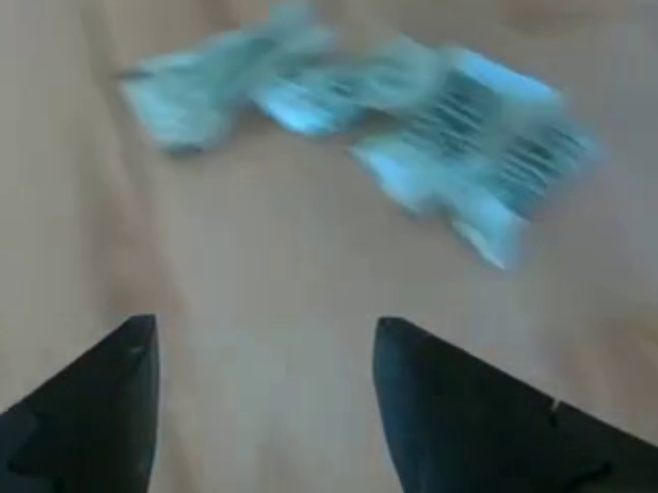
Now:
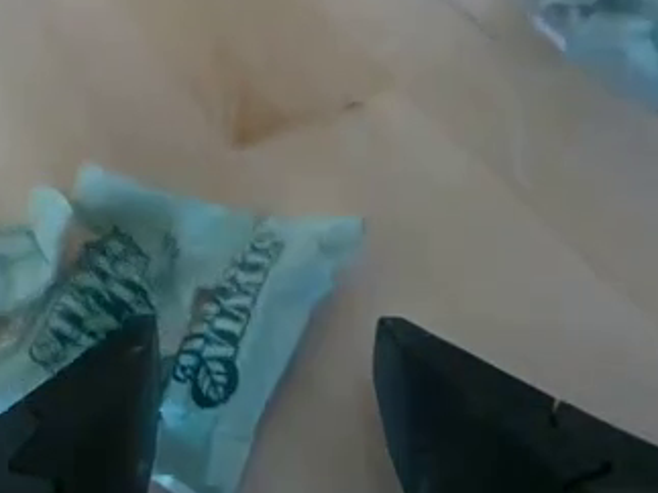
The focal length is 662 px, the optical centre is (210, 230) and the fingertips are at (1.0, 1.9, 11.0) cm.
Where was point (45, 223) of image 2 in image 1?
[420, 66]
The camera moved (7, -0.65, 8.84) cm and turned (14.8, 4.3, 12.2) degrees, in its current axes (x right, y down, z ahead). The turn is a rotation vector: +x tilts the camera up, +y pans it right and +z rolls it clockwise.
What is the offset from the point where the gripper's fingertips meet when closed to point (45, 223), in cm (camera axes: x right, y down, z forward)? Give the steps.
Same point in image 1: (420, 66)
Lens distortion: small
With the camera's turn undone = (420, 66) rotated by (-14.8, -4.3, -12.2) degrees = (341, 207)
Shift in x = 341 - 45 = 296 px
Pixels from centre = 341 - 210 = 131 px
Depth = (focal length · move right - pixels from centre · move ahead) / shift = (662 · 7 - 131 · 8.84) / 296 = (4634 - 1158.04) / 296 = 3475.96 / 296 = 11.7 cm
Right of the camera = (x - centre x) · depth / focal length = (45 - 210) · 11.7 / 662 = -2.9 cm
Down from the camera = (y - centre y) · depth / focal length = (223 - 230) · 11.7 / 662 = -0.1 cm
From the fingertips = (right, down, depth) - fingertips = (-2.9, -0.1, 11.7) - (1.0, 1.9, 11.0) = (-3.9, -2.0, 0.7) cm
Between the fingers? maybe
